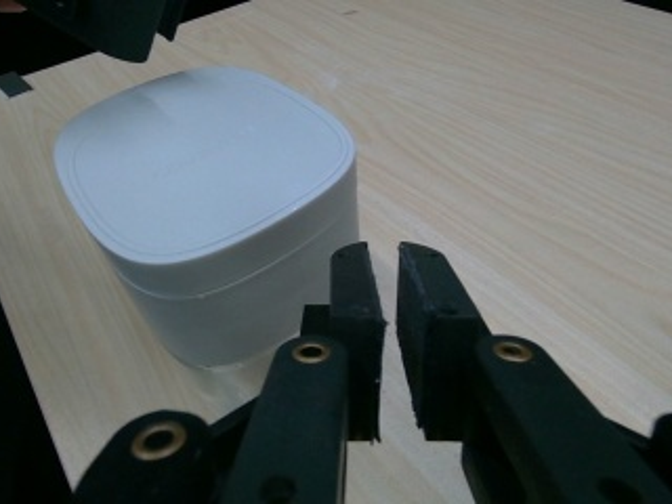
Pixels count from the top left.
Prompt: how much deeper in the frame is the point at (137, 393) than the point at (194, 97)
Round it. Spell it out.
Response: six centimetres

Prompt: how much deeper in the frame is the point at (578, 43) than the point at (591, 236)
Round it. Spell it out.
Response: fifteen centimetres

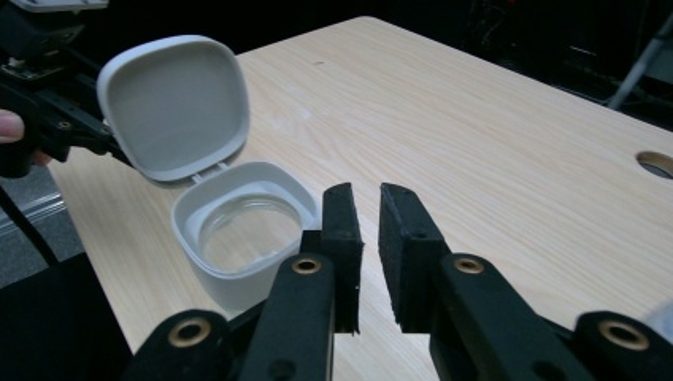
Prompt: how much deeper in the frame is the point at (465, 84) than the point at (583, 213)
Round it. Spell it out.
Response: seventeen centimetres

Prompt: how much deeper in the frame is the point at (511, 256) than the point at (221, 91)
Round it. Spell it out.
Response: ten centimetres

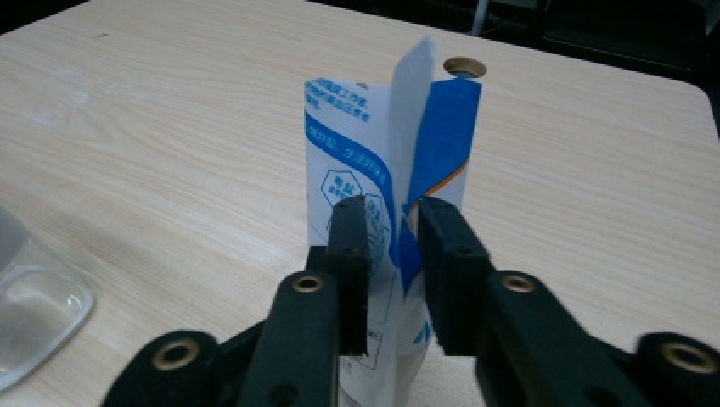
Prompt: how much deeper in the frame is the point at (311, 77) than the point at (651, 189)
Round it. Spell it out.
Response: ten centimetres

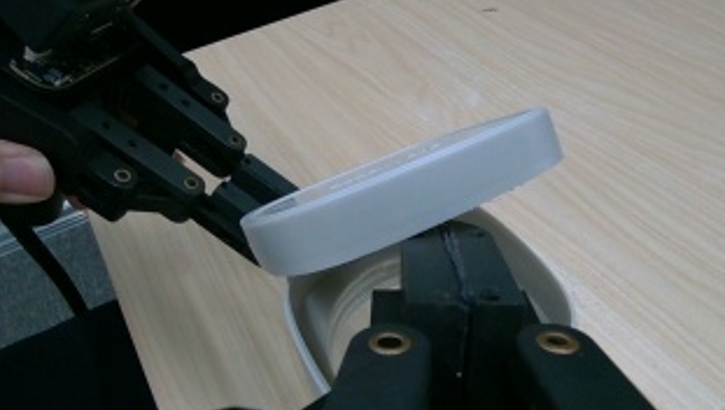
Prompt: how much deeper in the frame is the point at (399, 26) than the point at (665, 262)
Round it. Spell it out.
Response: twenty centimetres

